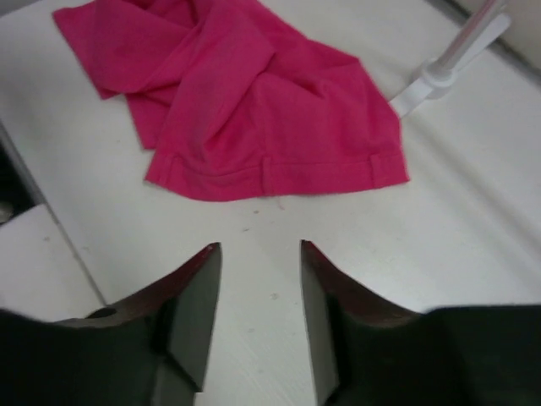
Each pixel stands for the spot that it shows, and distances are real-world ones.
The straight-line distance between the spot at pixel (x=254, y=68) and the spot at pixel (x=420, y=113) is 26 cm.
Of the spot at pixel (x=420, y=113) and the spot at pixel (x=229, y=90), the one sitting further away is the spot at pixel (x=420, y=113).
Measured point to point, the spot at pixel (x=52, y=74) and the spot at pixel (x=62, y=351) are 60 cm apart.
